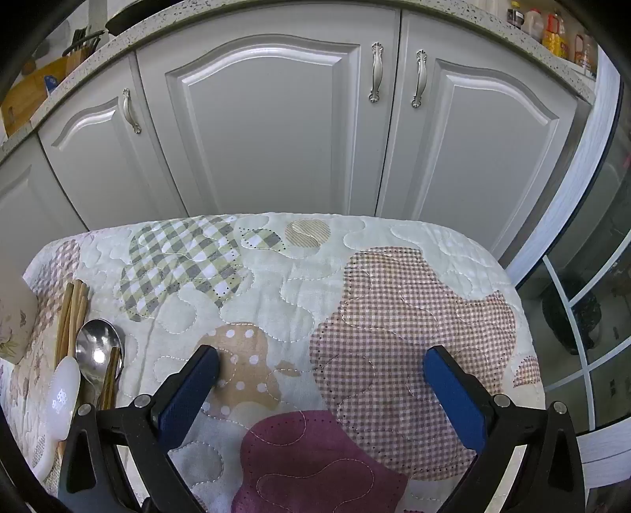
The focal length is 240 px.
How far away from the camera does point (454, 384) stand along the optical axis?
76mm

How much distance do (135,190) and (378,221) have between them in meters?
0.588

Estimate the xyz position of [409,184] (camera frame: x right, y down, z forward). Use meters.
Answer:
(0.186, -0.195, 0.445)

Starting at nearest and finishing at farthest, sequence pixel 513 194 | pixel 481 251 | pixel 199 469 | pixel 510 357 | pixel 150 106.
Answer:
1. pixel 199 469
2. pixel 510 357
3. pixel 481 251
4. pixel 150 106
5. pixel 513 194

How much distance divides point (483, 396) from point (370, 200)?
0.474m

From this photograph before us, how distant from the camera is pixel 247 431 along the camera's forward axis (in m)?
0.088

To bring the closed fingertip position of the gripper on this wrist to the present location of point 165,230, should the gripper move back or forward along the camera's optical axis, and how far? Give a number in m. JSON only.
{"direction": "forward", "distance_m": 0.031}

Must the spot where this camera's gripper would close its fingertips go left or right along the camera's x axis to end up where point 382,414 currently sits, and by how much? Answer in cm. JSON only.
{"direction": "right", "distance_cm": 2.7}

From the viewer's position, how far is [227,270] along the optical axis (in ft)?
0.446

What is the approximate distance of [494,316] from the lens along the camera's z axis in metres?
0.115

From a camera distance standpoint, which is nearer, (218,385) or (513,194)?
(218,385)

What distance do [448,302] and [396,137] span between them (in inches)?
14.28

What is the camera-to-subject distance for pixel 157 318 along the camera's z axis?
0.119 m

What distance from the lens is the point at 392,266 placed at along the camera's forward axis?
0.137m

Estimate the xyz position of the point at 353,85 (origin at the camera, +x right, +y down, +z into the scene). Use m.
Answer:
(0.055, -0.306, 0.288)

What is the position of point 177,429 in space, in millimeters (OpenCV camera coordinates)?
(-49, 52, 62)

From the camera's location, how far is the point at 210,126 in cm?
34.3

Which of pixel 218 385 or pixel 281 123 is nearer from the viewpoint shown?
pixel 218 385

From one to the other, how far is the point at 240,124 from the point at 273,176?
128mm

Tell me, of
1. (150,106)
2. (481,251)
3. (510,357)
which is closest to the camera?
(510,357)

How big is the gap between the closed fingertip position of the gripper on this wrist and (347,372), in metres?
0.028

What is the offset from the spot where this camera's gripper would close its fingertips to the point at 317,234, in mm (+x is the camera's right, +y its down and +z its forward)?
(-2, -65, 22)

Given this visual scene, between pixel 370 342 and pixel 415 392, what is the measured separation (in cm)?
3.3

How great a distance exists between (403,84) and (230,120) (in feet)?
0.976

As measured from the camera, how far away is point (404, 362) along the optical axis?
0.105 meters

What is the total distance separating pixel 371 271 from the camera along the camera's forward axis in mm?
135

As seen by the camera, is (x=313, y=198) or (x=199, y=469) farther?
(x=313, y=198)
